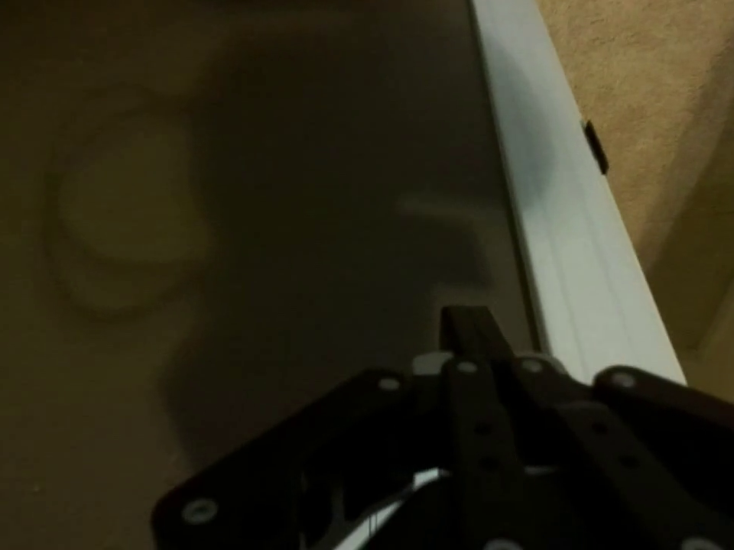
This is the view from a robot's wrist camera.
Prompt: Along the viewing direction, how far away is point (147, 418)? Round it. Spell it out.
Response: Twenty-nine centimetres.

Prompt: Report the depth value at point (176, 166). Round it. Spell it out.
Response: Forty-three centimetres.

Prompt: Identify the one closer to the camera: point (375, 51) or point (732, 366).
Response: Point (375, 51).

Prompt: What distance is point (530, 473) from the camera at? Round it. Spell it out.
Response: Nine centimetres.

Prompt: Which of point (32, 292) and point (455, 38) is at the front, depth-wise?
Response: Point (32, 292).

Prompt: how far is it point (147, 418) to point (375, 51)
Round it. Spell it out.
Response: Thirty-seven centimetres.

